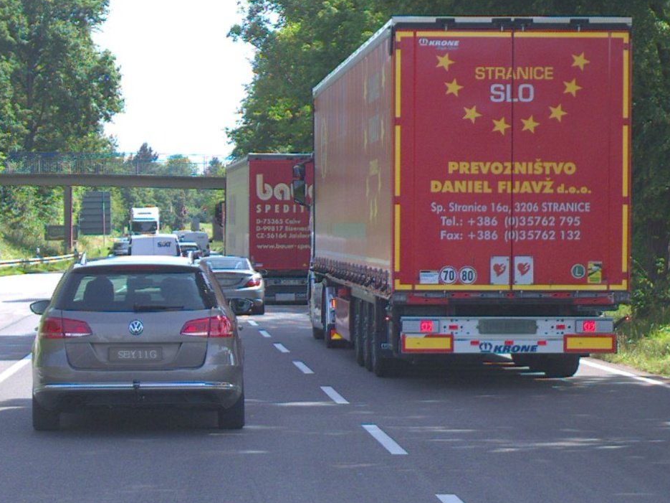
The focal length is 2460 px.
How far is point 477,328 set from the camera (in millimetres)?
25850

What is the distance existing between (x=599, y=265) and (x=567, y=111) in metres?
1.63

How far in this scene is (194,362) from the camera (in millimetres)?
19095

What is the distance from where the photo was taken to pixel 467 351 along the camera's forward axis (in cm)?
2601

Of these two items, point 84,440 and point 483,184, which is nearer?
point 84,440

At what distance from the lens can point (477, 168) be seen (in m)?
25.8

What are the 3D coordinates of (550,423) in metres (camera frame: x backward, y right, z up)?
(-21.24, 1.86, -1.47)

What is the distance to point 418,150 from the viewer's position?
25.4 m

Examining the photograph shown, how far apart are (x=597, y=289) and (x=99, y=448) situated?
862 centimetres

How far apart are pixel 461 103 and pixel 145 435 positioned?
23.7ft

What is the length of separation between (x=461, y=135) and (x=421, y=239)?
1.14 meters

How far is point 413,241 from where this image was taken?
25875 mm

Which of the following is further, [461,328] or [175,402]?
[461,328]

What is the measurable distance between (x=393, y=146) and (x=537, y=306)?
257cm

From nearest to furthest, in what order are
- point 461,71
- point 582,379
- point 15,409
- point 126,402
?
point 126,402 < point 15,409 < point 461,71 < point 582,379

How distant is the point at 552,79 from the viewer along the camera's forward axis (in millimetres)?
25817

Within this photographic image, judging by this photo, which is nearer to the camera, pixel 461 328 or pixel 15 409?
pixel 15 409

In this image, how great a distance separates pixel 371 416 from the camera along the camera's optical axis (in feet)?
72.7

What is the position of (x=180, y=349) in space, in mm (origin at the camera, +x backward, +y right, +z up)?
(-19084, -1196, -762)

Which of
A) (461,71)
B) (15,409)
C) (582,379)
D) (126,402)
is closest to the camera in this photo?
(126,402)

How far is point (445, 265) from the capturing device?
2580 cm

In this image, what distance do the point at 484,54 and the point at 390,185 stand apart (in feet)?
12.0

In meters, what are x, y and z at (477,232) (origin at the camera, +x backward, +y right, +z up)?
(-25.80, 1.49, 0.19)
